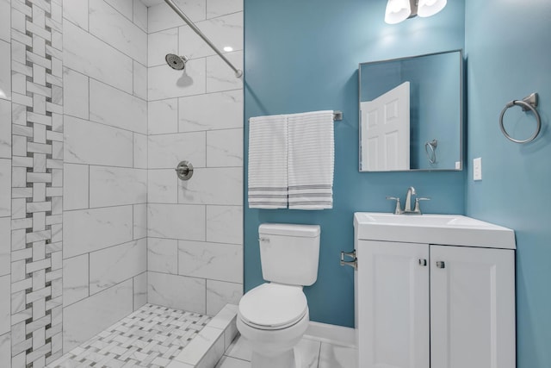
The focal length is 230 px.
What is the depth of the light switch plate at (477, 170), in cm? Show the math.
Endpoints: (477, 157), (477, 180)
Actual size ≈ 12.3 cm
Apparent size = 180 - 157 = 23 px
Depth = focal length * actual size / apparent size = 230 * 12.3 / 23 = 123.0 cm
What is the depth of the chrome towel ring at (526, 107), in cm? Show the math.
Endpoints: (531, 93), (531, 142)
Actual size ≈ 17.1 cm
Apparent size = 142 - 93 = 49 px
Depth = focal length * actual size / apparent size = 230 * 17.1 / 49 = 80.3 cm
